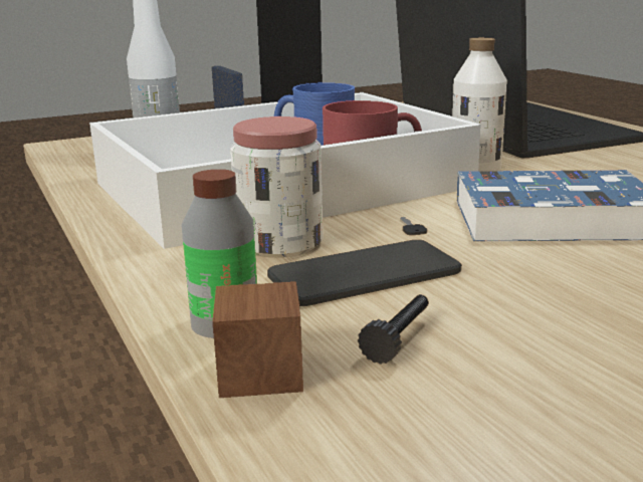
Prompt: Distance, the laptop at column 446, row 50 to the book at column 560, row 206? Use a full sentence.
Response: The distance from the laptop at column 446, row 50 to the book at column 560, row 206 is 19.0 inches.

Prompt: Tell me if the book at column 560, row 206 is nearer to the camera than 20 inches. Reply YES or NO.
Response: NO

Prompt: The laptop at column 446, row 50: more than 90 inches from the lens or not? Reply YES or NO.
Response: NO

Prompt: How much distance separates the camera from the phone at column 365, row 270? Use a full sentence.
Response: From the lens, the phone at column 365, row 270 is about 25.2 inches away.

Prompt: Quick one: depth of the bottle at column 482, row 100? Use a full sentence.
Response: The bottle at column 482, row 100 is at a depth of 35.8 inches.

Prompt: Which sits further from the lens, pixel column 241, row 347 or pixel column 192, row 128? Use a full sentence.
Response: For pixel column 192, row 128 versus pixel column 241, row 347, the deeper object is pixel column 192, row 128.

